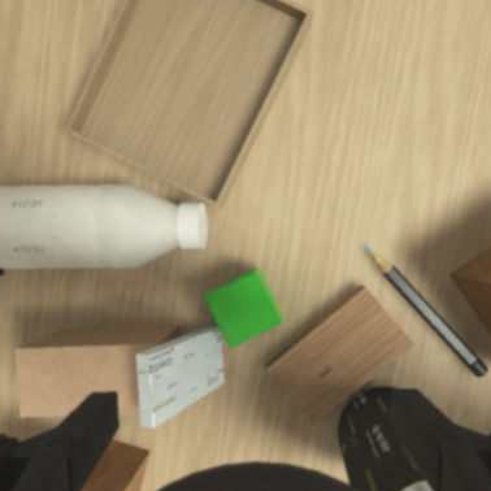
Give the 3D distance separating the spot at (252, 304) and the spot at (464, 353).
14.9 centimetres
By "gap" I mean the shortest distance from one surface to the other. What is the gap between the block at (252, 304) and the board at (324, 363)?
2.0 centimetres
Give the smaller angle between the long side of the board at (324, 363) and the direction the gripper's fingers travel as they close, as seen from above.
40 degrees
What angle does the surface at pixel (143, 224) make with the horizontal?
27 degrees
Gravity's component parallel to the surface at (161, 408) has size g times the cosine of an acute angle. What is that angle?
22 degrees
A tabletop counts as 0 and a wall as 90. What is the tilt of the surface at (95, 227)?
3 degrees
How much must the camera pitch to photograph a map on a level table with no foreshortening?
6 degrees
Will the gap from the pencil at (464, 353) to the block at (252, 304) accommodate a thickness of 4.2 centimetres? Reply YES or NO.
YES
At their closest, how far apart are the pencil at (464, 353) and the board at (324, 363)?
1.5 centimetres
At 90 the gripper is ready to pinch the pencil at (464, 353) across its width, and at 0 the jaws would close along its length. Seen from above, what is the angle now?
48 degrees
